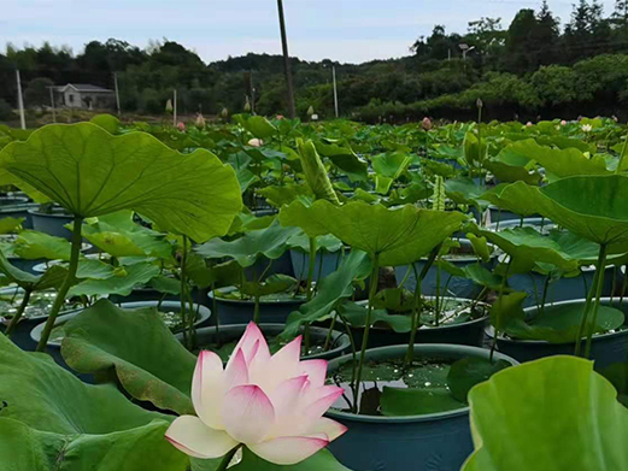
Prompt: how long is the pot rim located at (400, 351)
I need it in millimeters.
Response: Maybe 567mm.

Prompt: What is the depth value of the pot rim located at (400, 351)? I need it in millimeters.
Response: Looks like 3004mm.

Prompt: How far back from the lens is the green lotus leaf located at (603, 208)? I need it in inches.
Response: Roughly 90.2in from the viewpoint.

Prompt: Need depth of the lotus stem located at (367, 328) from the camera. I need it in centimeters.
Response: 260.5cm.

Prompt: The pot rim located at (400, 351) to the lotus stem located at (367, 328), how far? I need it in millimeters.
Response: 423mm

